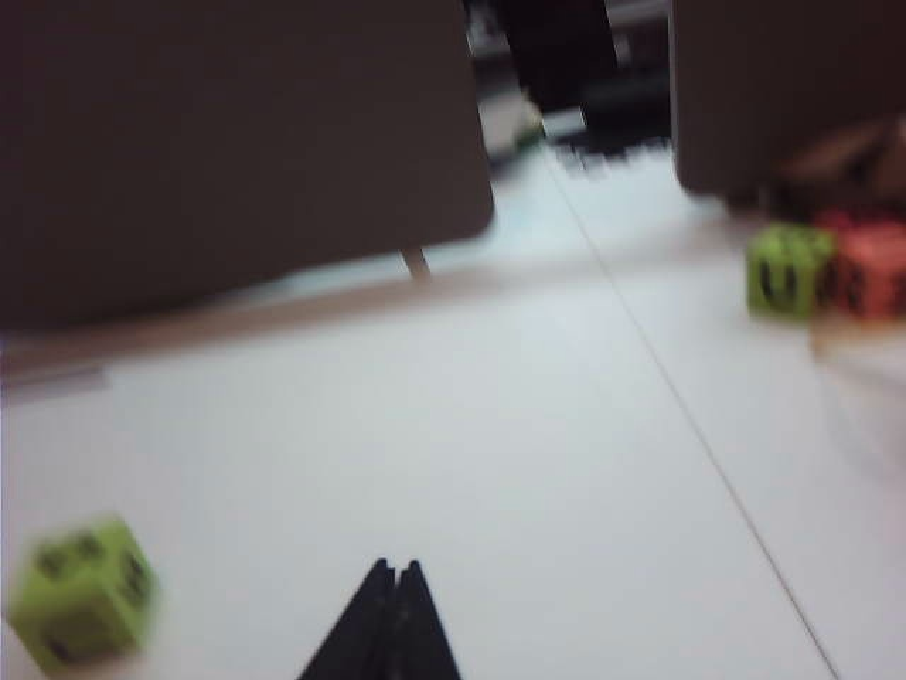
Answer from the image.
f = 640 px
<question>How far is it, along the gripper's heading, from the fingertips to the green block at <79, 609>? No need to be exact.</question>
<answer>Something like 14 centimeters.</answer>
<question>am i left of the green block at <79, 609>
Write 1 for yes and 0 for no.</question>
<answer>0</answer>
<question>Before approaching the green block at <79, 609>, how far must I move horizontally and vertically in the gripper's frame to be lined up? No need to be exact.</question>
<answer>Shift 19 centimeters to the left and 21 centimeters down.</answer>
